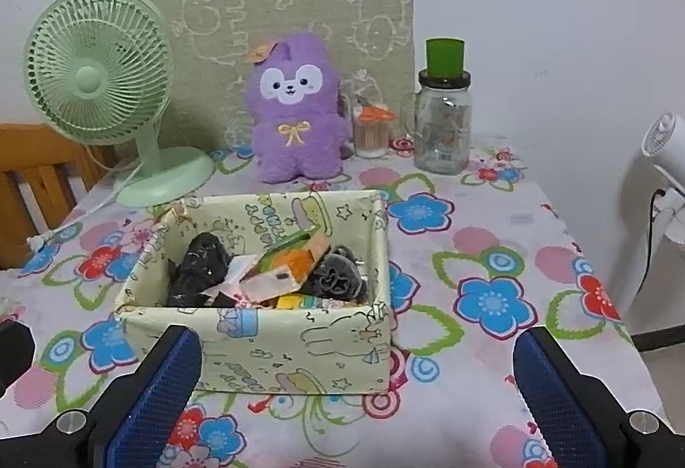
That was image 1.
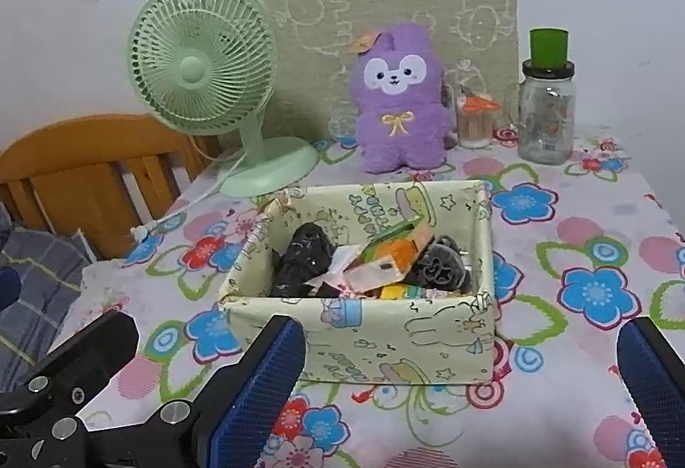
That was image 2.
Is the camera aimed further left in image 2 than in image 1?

Yes.

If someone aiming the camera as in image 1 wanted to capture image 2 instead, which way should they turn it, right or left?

Left.

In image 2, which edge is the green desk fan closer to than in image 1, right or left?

Right.

